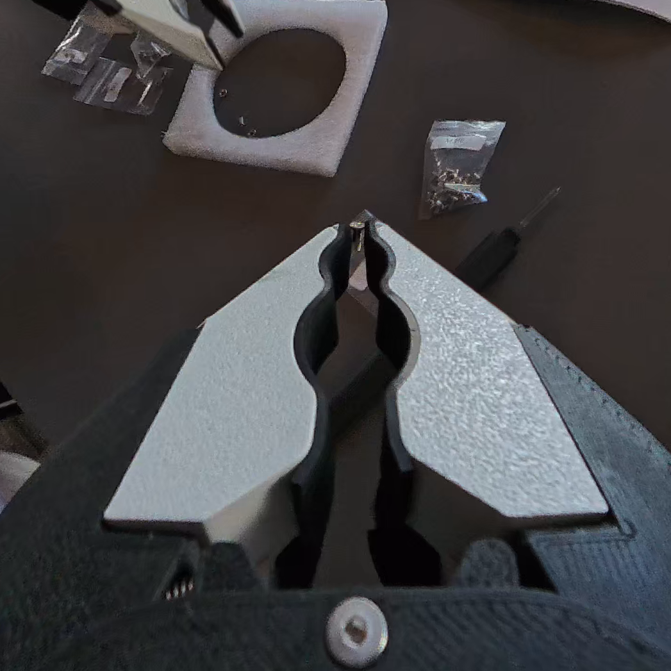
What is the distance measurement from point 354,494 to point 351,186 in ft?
0.532

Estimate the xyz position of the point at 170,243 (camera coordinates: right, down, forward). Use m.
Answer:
(-0.100, -0.058, 0.315)

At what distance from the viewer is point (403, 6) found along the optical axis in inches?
11.80

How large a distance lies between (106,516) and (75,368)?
0.906 feet

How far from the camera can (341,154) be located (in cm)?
28.5

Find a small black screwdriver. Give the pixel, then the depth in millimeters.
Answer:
(495,244), 240 millimeters

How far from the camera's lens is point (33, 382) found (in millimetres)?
324

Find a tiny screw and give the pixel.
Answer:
[356, 235]

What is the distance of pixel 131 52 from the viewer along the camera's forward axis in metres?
0.359

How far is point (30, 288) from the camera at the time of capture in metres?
0.341

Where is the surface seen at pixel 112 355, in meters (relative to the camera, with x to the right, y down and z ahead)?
(-0.128, 0.009, 0.311)

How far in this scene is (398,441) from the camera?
0.076 m

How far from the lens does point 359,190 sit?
0.931 ft

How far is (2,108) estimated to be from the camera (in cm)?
38.7

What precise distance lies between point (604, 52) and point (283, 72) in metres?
0.190
